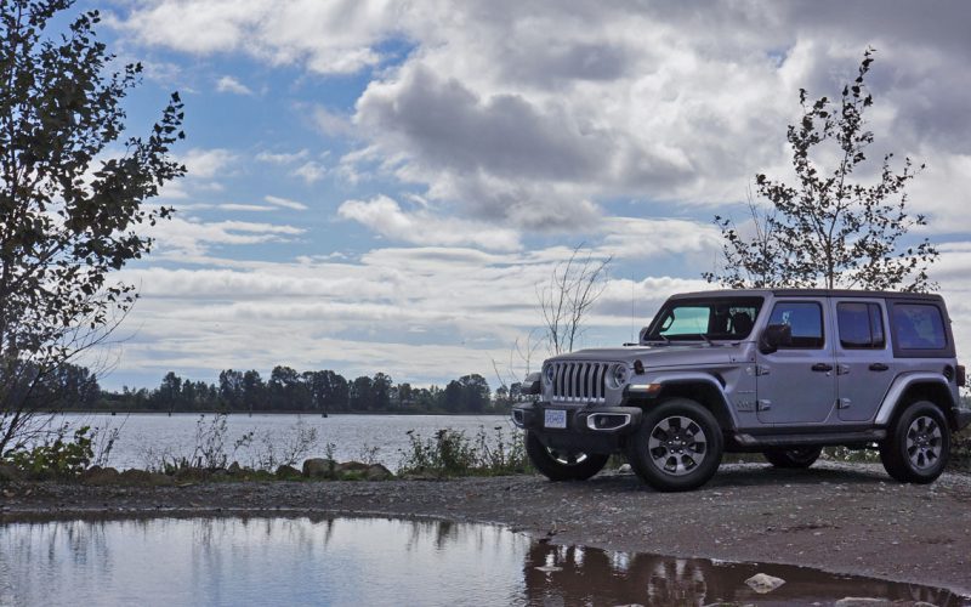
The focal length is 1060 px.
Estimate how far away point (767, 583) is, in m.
7.48
